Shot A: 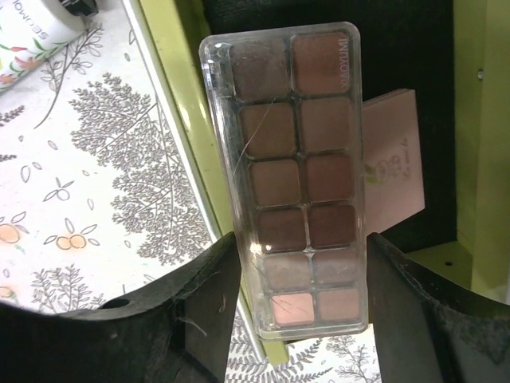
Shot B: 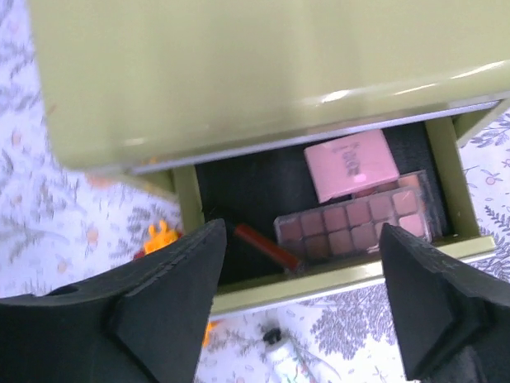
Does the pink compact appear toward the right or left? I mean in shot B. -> right
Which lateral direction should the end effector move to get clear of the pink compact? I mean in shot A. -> left
